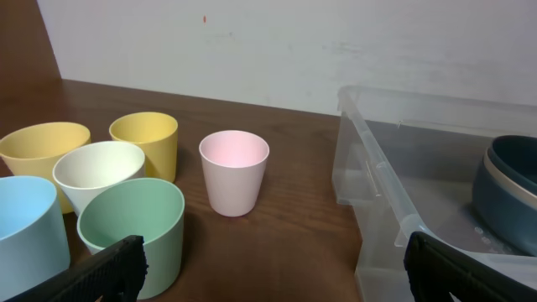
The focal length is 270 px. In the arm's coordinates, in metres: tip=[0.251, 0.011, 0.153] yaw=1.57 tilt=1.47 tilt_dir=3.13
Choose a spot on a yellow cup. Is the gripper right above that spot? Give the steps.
Yellow cup: pixel (38, 143)
Where the gripper would land: below the picture
Error right in the picture ≈ -0.252 m
Error up in the picture ≈ 0.201 m
Picture right, in the arm's axes = (cos(yaw), sin(yaw)) = (cos(1.57), sin(1.57)) = (0.001, 1.000)
Picture up, in the arm's axes = (-sin(yaw), cos(yaw)) = (-1.000, 0.001)
Move = error right · picture right + error up · picture up = -0.252 · (0.001, 1.000) + 0.201 · (-1.000, 0.001) = (-0.201, -0.252) m
Goal = tip + move = (0.251, 0.011) + (-0.201, -0.252) = (0.050, -0.241) m
Length of the move = √((-0.201)² + (-0.252)²) = 0.322 m
Lined up (within 0.02 m)? 0.322 ≥ 0.02, so no
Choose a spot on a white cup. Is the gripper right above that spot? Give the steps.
White cup: pixel (105, 163)
Where the gripper would land: below the picture
Error right in the picture ≈ -0.166 m
Error up in the picture ≈ 0.178 m
Picture right, in the arm's axes = (cos(yaw), sin(yaw)) = (cos(1.57), sin(1.57)) = (0.001, 1.000)
Picture up, in the arm's axes = (-sin(yaw), cos(yaw)) = (-1.000, 0.001)
Move = error right · picture right + error up · picture up = -0.166 · (0.001, 1.000) + 0.178 · (-1.000, 0.001) = (-0.178, -0.166) m
Goal = tip + move = (0.251, 0.011) + (-0.178, -0.166) = (0.073, -0.155) m
Length of the move = √((-0.178)² + (-0.166)²) = 0.243 m
Lined up (within 0.02 m)? 0.243 ≥ 0.02, so no
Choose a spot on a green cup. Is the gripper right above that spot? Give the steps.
Green cup: pixel (138, 208)
Where the gripper would land: below the picture
Error right in the picture ≈ -0.110 m
Error up in the picture ≈ 0.125 m
Picture right, in the arm's axes = (cos(yaw), sin(yaw)) = (cos(1.57), sin(1.57)) = (0.001, 1.000)
Picture up, in the arm's axes = (-sin(yaw), cos(yaw)) = (-1.000, 0.001)
Move = error right · picture right + error up · picture up = -0.110 · (0.001, 1.000) + 0.125 · (-1.000, 0.001) = (-0.125, -0.110) m
Goal = tip + move = (0.251, 0.011) + (-0.125, -0.110) = (0.126, -0.099) m
Length of the move = √((-0.125)² + (-0.110)²) = 0.167 m
Lined up (within 0.02 m)? 0.167 ≥ 0.02, so no
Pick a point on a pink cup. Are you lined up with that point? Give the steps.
Pink cup: pixel (233, 150)
Where the gripper would land: below the picture
Error right in the picture ≈ -0.033 m
Error up in the picture ≈ 0.228 m
Picture right, in the arm's axes = (cos(yaw), sin(yaw)) = (cos(1.57), sin(1.57)) = (0.001, 1.000)
Picture up, in the arm's axes = (-sin(yaw), cos(yaw)) = (-1.000, 0.001)
Move = error right · picture right + error up · picture up = -0.033 · (0.001, 1.000) + 0.228 · (-1.000, 0.001) = (-0.228, -0.033) m
Goal = tip + move = (0.251, 0.011) + (-0.228, -0.033) = (0.023, -0.022) m
Length of the move = √((-0.228)² + (-0.033)²) = 0.230 m
Lined up (within 0.02 m)? 0.230 ≥ 0.02, so no
